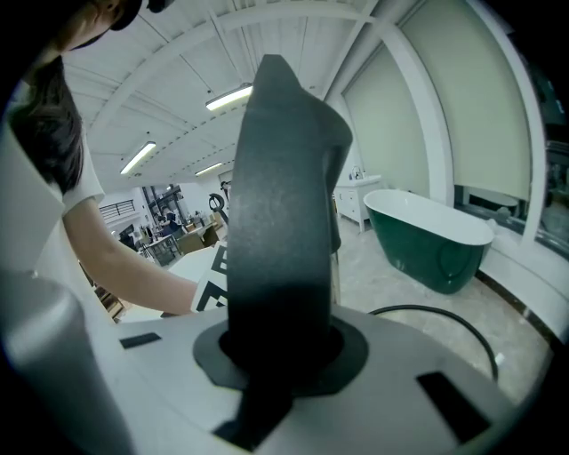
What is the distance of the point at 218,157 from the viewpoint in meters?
4.165

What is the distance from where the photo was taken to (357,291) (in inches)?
40.97

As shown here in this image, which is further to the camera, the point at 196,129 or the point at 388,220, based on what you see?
the point at 196,129

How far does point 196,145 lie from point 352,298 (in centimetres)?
438.4

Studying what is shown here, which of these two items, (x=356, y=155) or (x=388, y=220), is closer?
(x=388, y=220)

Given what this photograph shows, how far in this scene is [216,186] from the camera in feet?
18.027

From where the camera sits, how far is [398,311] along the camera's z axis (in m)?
0.710

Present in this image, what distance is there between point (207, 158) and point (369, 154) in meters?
4.677

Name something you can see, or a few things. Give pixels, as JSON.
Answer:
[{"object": "nozzle", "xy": [280, 223]}]

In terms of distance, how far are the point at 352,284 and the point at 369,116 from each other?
7.807ft

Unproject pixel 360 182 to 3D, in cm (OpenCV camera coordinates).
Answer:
(105.4, -66.5, 169.5)

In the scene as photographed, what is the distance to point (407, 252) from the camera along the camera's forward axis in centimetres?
87.3

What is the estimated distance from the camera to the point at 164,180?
12.427 ft

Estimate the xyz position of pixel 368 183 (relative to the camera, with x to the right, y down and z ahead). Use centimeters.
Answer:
(118.9, -66.5, 169.7)

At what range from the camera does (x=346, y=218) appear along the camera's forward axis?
262.7 cm

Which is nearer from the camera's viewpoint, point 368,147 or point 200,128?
point 368,147

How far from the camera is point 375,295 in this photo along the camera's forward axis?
36.49 inches

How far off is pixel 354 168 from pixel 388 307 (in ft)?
7.472
